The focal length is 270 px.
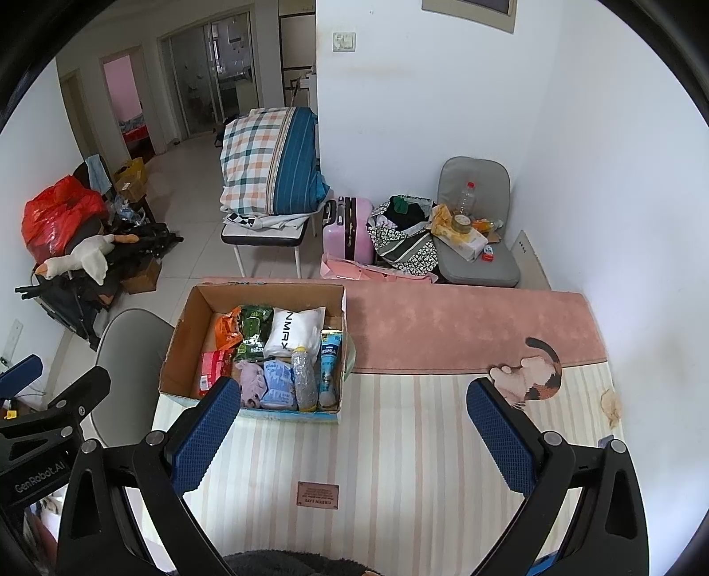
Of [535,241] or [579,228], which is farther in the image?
[535,241]

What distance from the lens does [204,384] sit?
1.556ft

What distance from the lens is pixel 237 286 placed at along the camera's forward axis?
54.8 centimetres

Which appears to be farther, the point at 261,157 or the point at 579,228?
the point at 261,157

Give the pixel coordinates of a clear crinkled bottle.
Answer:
(306, 377)

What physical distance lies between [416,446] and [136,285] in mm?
2043

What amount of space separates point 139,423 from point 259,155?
118.6 cm

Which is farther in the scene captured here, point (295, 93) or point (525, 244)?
point (295, 93)

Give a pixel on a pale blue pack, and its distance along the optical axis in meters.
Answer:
(278, 383), 0.477 meters

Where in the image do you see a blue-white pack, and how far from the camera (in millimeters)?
(330, 368), 510 millimeters

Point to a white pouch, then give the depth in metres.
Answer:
(294, 333), 0.529 metres

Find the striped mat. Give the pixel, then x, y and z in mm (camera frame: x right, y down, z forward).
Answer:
(390, 443), at (70, 295, 459)

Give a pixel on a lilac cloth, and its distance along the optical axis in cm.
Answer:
(252,383), 47.9 cm

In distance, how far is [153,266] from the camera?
1.618 meters

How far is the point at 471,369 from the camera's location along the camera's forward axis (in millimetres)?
556

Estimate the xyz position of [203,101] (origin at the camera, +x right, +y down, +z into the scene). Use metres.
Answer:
(-2.478, -3.145, 3.249)

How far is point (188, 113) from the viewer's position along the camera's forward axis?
3.324 metres

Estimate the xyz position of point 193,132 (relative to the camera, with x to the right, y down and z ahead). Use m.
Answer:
(-2.737, -2.718, 3.541)

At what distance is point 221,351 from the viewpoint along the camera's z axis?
52.4cm

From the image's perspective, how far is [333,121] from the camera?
106.4 cm

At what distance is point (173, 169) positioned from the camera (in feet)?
9.148

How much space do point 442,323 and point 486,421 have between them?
56.8 cm

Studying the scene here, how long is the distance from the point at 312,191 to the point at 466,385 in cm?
104.6
